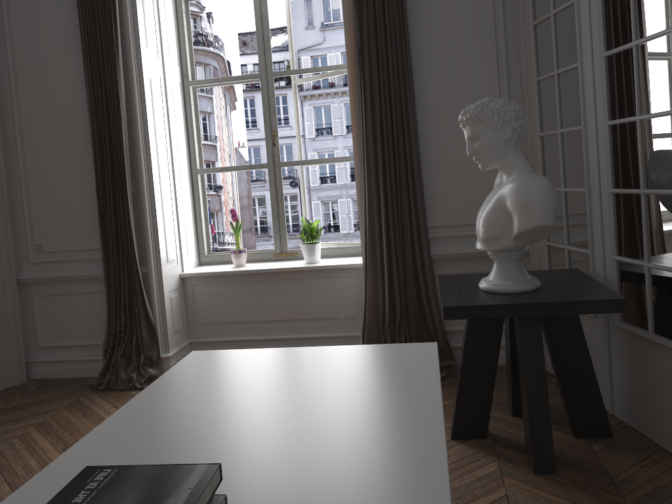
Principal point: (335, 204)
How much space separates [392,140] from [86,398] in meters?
2.69

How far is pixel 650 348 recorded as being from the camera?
2680mm

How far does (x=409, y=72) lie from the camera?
151 inches

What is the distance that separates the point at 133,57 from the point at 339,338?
256cm

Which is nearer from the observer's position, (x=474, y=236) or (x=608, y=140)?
(x=608, y=140)

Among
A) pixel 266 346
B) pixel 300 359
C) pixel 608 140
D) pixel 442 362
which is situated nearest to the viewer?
pixel 300 359

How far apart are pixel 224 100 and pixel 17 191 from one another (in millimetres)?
3591

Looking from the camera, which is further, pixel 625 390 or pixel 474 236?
pixel 474 236

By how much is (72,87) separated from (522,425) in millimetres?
3745

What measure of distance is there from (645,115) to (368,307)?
6.86 feet

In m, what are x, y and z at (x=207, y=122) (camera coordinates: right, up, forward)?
(-1.69, 1.08, 7.61)

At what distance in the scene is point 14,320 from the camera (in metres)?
4.30

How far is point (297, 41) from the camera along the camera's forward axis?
756 cm

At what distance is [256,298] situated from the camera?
4.52 m

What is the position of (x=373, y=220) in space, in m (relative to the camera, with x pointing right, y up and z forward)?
(0.25, -0.10, 3.89)

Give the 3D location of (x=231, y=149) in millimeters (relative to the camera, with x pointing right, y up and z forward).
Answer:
(-1370, 724, 7641)

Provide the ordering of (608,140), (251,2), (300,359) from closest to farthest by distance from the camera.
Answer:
(300,359) < (608,140) < (251,2)

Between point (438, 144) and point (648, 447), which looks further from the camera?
point (438, 144)

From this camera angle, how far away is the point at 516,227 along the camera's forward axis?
2523mm

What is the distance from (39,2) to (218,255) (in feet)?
7.66

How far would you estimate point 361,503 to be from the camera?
1.07 meters

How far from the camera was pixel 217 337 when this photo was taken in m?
4.59

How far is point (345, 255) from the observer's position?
473 centimetres
